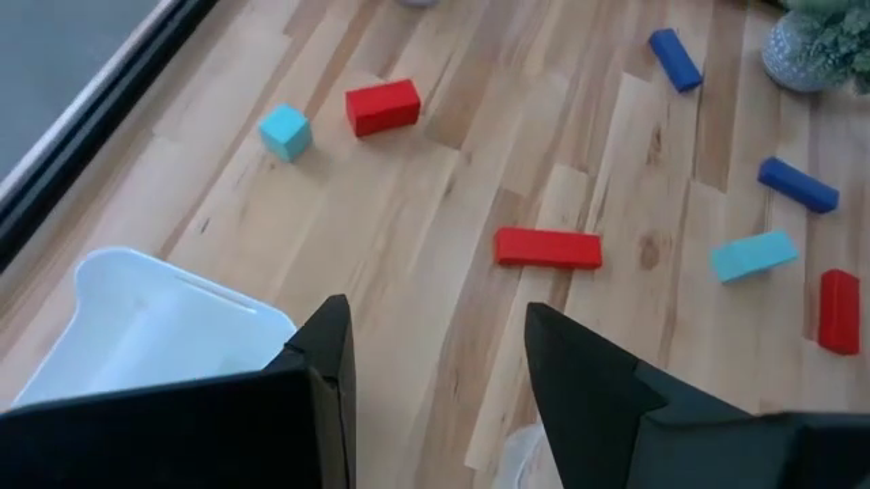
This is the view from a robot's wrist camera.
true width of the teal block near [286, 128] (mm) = 41
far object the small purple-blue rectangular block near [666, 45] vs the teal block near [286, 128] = small purple-blue rectangular block
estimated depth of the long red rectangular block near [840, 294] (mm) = 401
